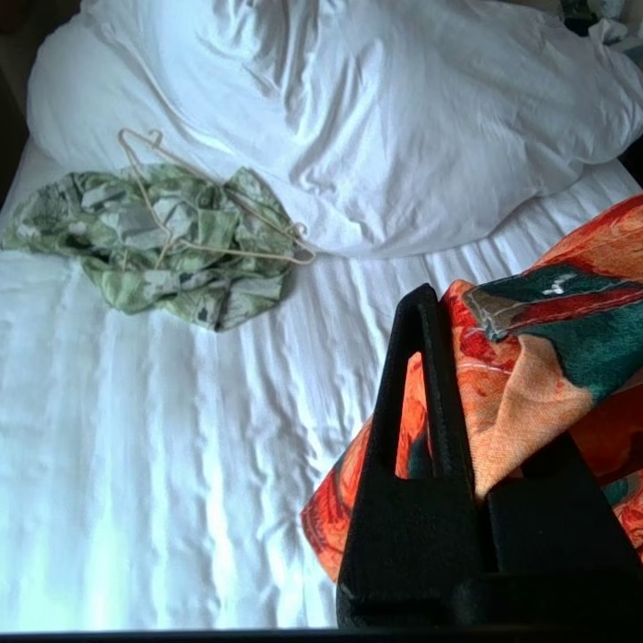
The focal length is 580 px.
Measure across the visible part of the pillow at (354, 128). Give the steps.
Physical span ≈ 112.3 cm
Edges: (29, 128), (642, 128)
Span in pixels = 642 - 29 = 613 px
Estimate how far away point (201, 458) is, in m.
0.709
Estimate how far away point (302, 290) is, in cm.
90.2
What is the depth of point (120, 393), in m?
0.764
